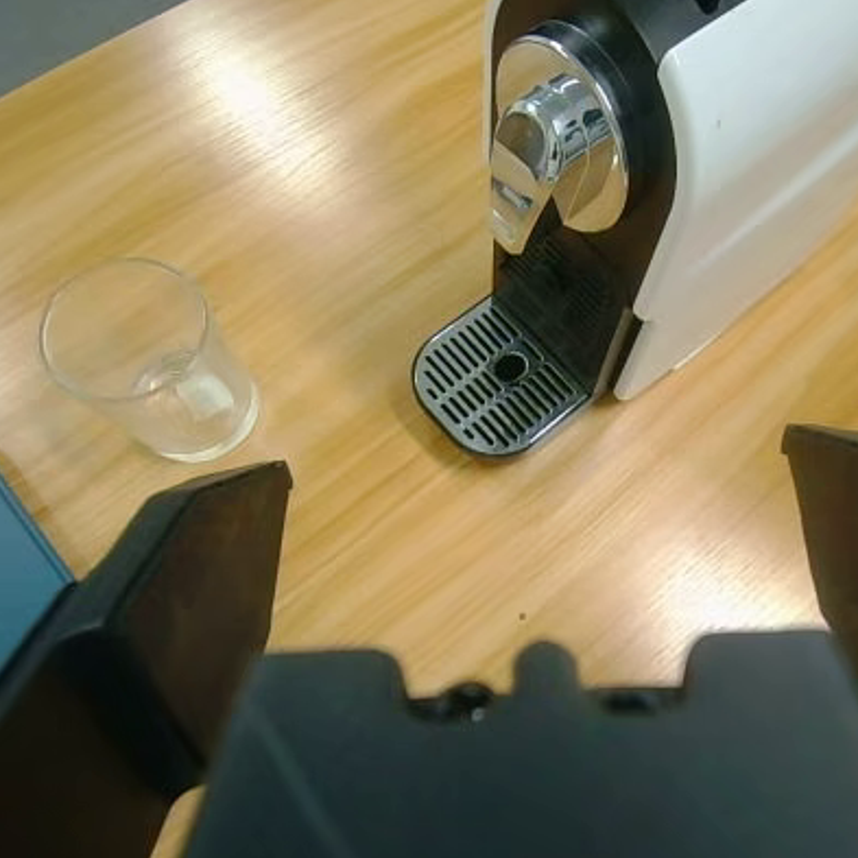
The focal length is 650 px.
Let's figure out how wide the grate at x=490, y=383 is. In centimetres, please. 8.2
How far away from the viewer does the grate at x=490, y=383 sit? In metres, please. 0.358
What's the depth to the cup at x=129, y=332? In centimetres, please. 33.3
